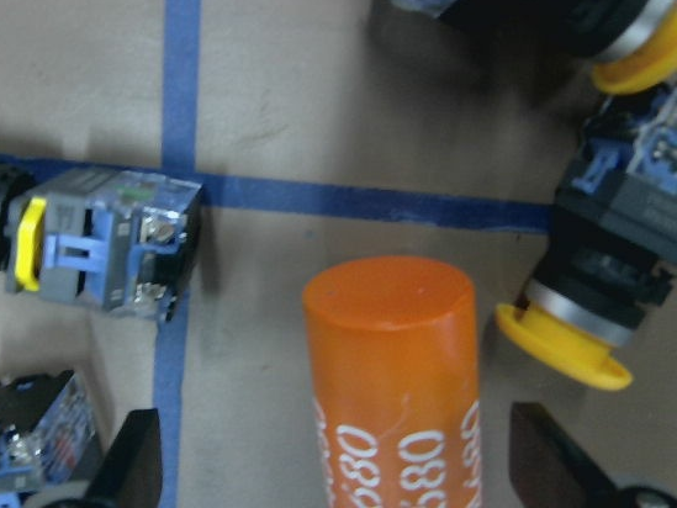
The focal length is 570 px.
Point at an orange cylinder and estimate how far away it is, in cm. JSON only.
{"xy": [390, 319], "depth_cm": 13.9}
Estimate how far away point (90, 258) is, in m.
0.141
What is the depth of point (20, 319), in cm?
18.5
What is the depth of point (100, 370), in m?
0.190
